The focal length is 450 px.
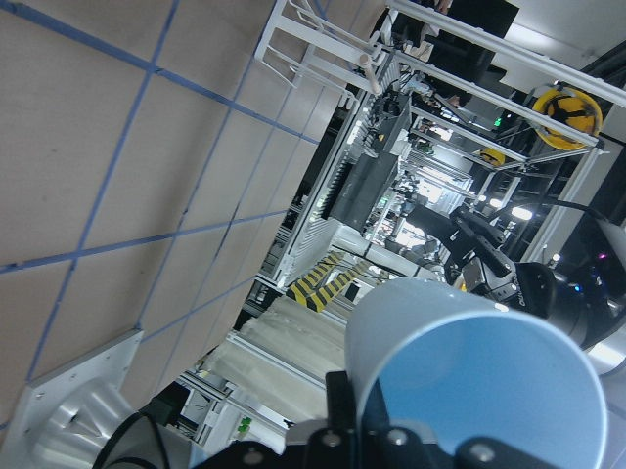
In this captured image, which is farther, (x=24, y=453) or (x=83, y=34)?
(x=24, y=453)

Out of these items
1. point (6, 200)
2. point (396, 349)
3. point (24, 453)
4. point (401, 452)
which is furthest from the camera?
point (24, 453)

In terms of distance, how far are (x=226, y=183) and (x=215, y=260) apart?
240mm

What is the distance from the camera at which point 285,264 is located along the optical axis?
212.9 cm

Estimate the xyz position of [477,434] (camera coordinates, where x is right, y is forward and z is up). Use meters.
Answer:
(0.064, 0.178, -0.078)

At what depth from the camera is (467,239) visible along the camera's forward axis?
0.395 metres

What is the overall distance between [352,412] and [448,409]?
8.4 centimetres

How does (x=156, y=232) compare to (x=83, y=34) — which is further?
(x=156, y=232)

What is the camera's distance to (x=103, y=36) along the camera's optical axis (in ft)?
1.392

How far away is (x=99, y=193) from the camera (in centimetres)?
53.3

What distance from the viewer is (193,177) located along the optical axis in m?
0.736

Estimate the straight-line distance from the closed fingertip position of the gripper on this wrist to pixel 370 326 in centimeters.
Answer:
2.6

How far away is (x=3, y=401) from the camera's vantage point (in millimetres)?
552

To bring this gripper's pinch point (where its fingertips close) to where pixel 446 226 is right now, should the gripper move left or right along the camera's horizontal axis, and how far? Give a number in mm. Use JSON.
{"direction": "right", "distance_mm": 103}

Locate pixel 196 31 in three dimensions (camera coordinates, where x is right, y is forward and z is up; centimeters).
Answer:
(-14.7, 55.6, 25.1)

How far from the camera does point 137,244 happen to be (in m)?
0.675

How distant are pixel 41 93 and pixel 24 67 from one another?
1.15 inches

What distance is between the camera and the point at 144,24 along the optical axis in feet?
1.530

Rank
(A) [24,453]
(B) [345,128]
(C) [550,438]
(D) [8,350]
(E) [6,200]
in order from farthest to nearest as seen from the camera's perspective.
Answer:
(B) [345,128], (A) [24,453], (D) [8,350], (E) [6,200], (C) [550,438]

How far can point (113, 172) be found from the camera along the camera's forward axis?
1.768 feet

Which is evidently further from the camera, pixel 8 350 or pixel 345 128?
pixel 345 128

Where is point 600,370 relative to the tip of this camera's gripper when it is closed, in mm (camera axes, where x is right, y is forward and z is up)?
(227, 220, -56)

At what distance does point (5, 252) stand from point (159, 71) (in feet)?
0.839

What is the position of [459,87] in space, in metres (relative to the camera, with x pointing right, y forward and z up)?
(0.593, 1.874, 0.616)

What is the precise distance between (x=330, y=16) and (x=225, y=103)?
1.305ft

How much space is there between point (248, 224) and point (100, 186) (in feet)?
2.061

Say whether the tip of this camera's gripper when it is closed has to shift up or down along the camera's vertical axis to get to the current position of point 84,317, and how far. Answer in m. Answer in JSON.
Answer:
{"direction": "down", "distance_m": 0.056}
